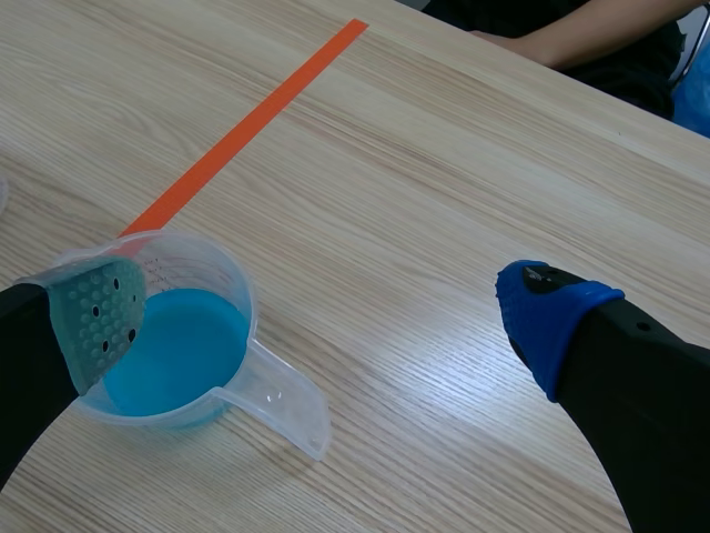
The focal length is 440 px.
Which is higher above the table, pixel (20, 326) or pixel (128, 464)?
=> It's pixel (20, 326).
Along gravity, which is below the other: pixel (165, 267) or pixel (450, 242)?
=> Pixel (450, 242) is lower.
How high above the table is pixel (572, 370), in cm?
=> Its height is 20.2 cm.
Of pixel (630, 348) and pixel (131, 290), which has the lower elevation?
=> It's pixel (131, 290).
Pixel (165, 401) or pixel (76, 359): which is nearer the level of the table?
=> Pixel (165, 401) is lower.
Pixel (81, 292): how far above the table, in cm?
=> Its height is 19.3 cm.
